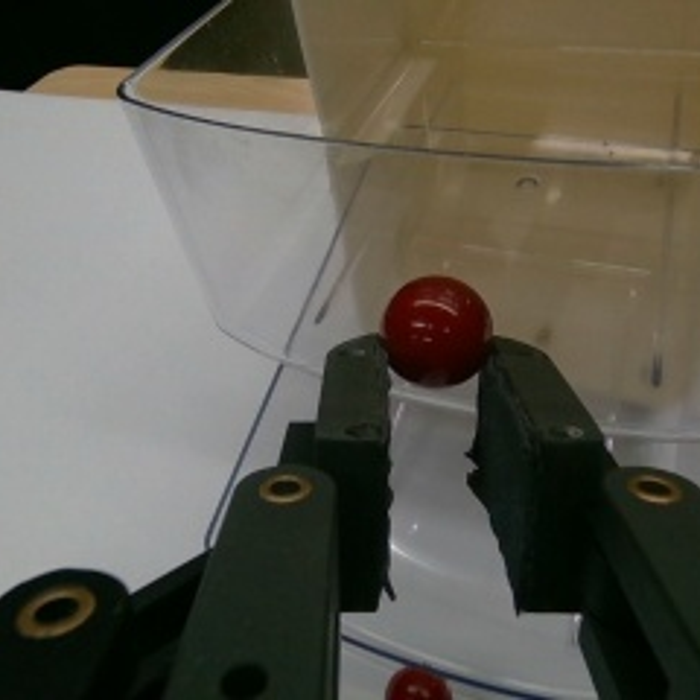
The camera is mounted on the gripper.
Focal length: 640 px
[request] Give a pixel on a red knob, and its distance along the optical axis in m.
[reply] (436,331), 0.104 m
